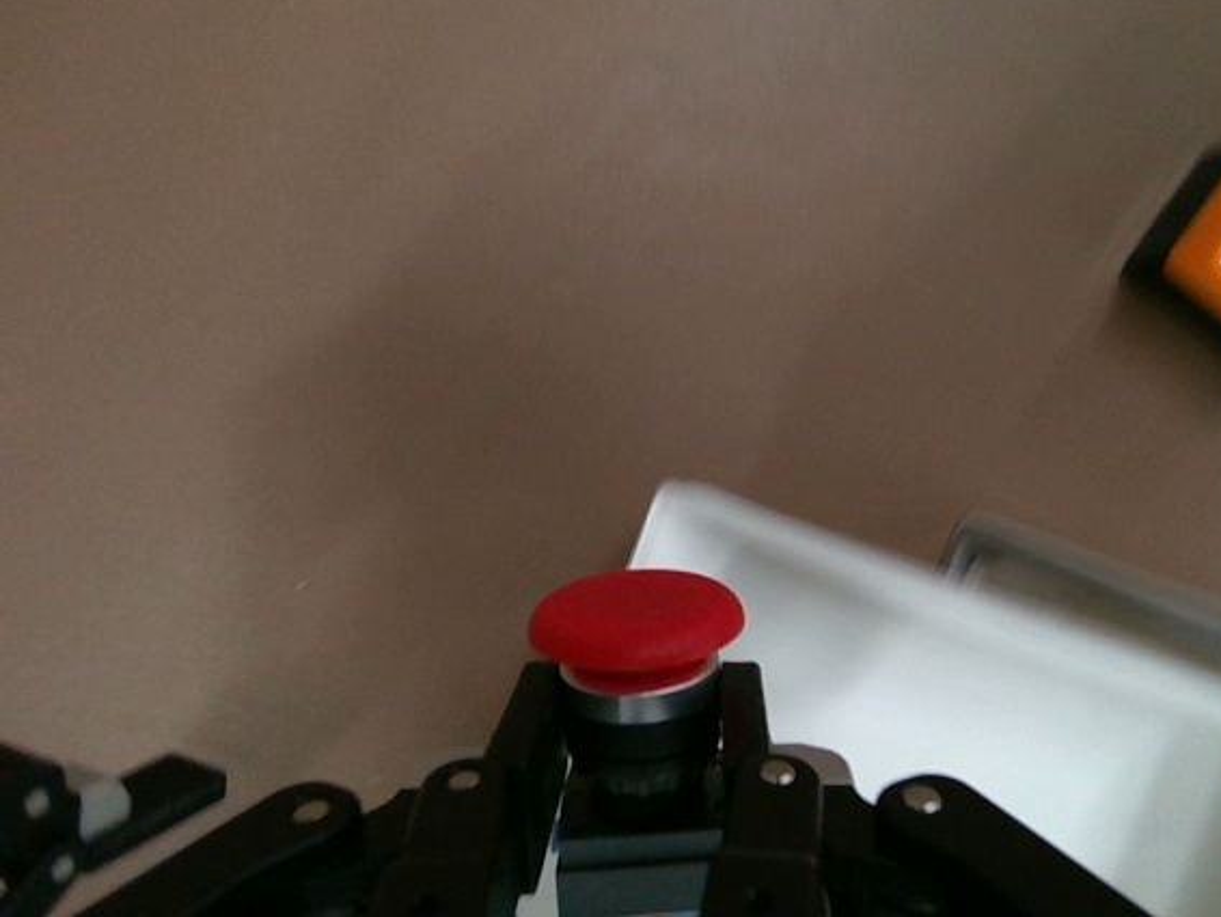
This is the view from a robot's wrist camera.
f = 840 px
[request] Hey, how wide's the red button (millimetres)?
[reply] about 37 millimetres
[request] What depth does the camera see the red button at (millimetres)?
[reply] about 140 millimetres
